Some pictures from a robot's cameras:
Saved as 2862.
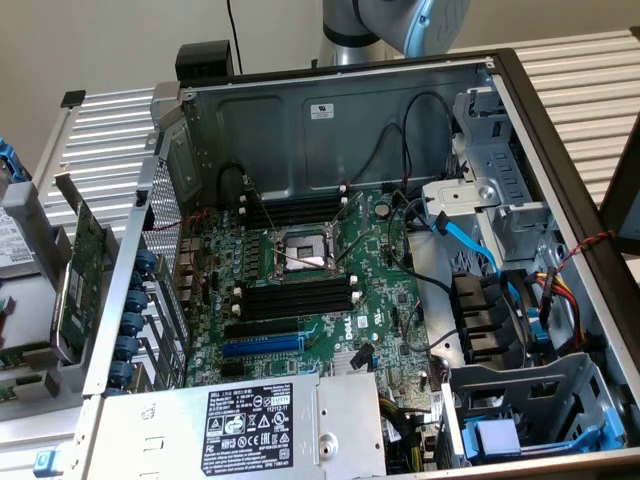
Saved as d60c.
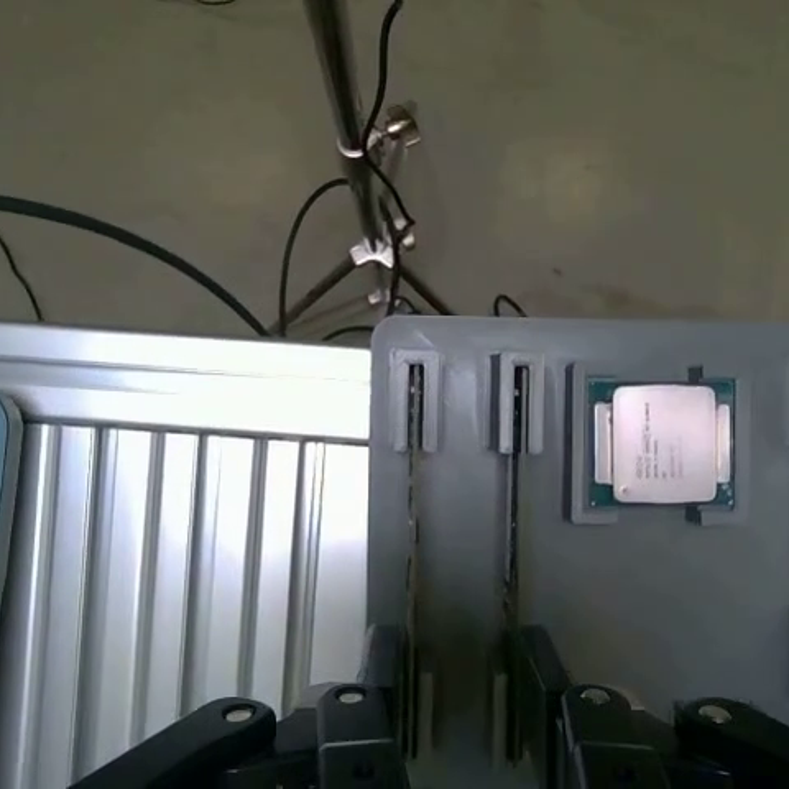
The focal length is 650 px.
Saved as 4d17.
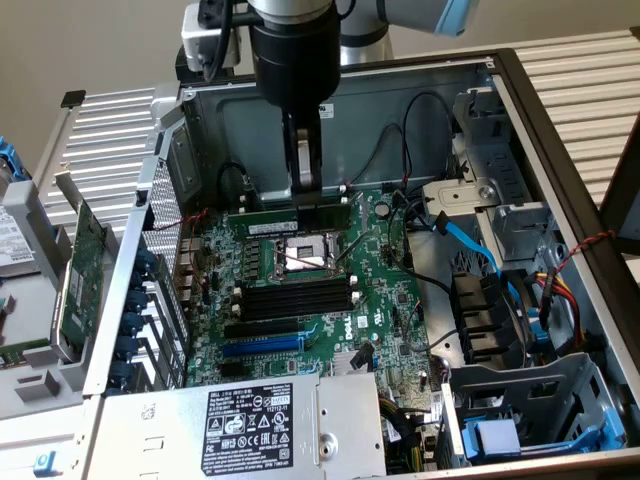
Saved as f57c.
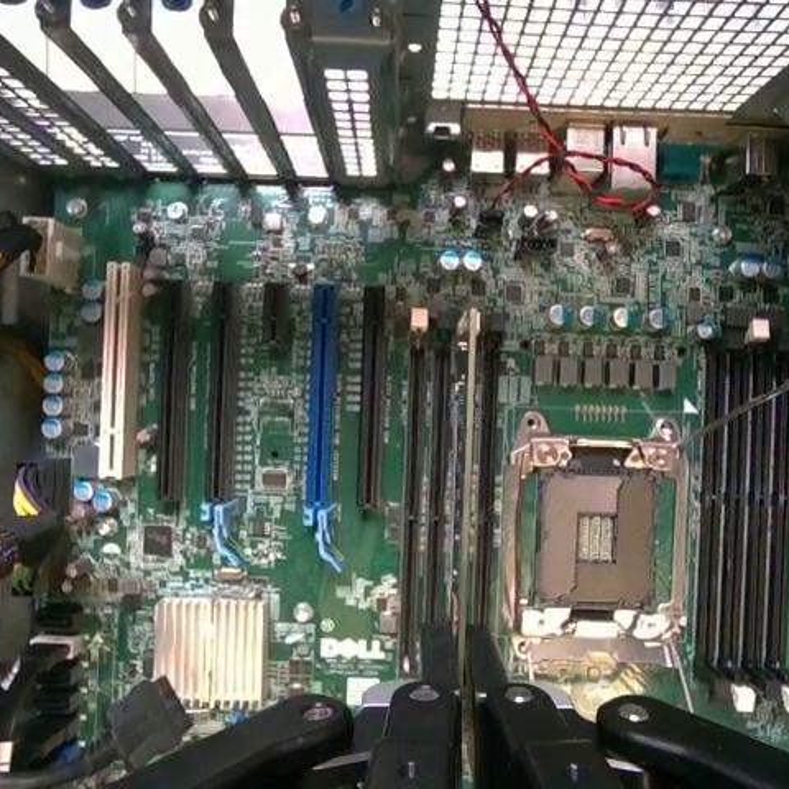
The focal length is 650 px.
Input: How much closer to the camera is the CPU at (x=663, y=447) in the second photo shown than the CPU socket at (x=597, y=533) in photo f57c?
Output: 4.1 centimetres
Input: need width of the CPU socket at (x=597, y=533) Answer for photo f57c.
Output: 7.8 centimetres
